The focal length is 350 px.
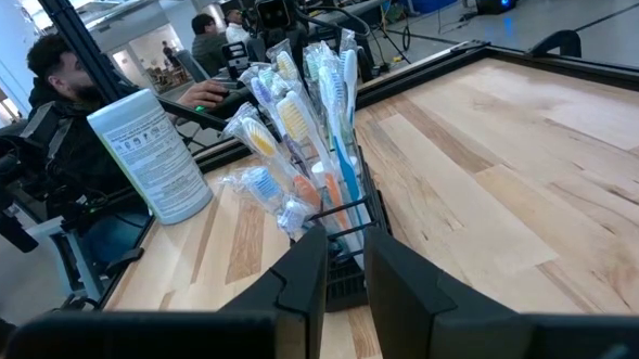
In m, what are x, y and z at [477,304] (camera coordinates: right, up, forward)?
(0.027, -0.021, 0.061)

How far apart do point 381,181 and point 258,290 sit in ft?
1.368

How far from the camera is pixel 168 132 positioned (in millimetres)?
570

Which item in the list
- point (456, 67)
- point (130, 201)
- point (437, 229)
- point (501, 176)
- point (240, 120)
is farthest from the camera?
point (130, 201)

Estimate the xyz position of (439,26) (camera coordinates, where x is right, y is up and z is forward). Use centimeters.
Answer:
(168.6, 214.4, 495.8)

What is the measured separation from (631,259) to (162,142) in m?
0.576

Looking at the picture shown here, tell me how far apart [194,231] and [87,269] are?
70.9cm

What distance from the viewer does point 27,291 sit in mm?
2604

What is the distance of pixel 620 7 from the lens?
3.091 m

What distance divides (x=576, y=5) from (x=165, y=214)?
14.631 ft

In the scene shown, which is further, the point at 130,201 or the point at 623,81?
the point at 130,201

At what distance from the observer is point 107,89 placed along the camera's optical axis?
2.198 feet

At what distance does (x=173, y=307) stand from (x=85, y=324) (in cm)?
42.1

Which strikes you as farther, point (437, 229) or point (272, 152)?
point (437, 229)

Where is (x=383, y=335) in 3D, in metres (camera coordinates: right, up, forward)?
(0.015, -0.038, 0.085)

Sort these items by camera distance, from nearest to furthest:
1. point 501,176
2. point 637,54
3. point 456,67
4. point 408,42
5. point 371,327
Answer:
point 371,327
point 501,176
point 456,67
point 637,54
point 408,42

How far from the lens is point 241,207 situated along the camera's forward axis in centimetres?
56.1

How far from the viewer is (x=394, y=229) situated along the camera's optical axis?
0.380m

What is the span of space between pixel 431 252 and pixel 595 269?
0.121m

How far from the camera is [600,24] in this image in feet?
9.671

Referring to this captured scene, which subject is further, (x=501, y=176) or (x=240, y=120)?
(x=501, y=176)

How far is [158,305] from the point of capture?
1.377 ft

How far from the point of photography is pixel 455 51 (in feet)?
2.540
